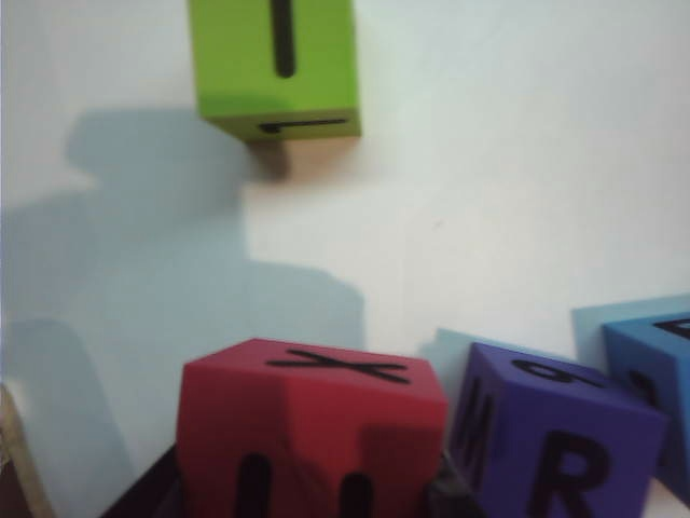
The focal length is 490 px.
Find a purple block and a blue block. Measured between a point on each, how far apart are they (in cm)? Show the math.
Purple block: pixel (552, 441), depth ≈ 15.1 cm
Blue block: pixel (648, 350), depth ≈ 16.5 cm
Difference in the image plane ≈ 4.6 cm
Depth difference = 16.5 - 15.1 = 1.4 cm
Distance = sqrt(difference in the image plane^2 + depth difference^2) = sqrt(4.6^2 + 1.4^2) = 4.8 cm
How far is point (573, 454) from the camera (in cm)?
15.1
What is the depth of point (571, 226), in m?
0.196
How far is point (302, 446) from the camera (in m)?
0.081
